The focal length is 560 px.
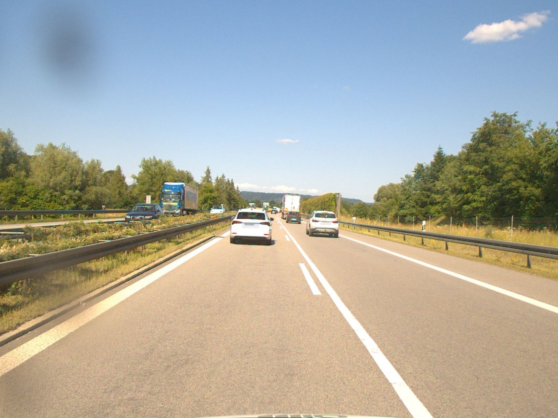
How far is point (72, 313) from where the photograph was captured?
7.79 meters

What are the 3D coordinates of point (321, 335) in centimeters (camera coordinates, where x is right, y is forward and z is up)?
(51, 687, -147)

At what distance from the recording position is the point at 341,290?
10580mm

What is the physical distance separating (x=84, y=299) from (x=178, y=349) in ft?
11.1

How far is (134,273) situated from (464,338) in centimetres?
735

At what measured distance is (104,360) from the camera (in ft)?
18.2

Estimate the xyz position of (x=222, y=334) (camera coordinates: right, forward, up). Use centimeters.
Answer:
(-68, 683, -145)

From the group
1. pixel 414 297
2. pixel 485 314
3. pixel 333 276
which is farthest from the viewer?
pixel 333 276

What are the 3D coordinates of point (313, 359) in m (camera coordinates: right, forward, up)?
(0.35, 5.70, -1.45)

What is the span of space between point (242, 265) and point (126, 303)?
614cm

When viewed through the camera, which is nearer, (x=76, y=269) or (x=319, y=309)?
(x=319, y=309)

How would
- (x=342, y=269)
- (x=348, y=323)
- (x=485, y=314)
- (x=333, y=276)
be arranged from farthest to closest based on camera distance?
1. (x=342, y=269)
2. (x=333, y=276)
3. (x=485, y=314)
4. (x=348, y=323)

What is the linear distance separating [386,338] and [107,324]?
3.50m

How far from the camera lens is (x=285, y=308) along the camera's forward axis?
8635 mm

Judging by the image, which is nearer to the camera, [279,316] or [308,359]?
[308,359]

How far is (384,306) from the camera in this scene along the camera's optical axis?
8985mm

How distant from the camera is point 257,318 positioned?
7.81 metres

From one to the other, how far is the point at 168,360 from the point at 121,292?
449 cm

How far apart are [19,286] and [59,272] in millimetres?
1686

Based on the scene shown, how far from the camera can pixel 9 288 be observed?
8.08 m

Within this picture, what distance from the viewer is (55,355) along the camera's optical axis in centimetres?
569

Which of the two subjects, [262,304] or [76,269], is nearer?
[262,304]

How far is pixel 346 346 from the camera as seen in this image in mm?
6253
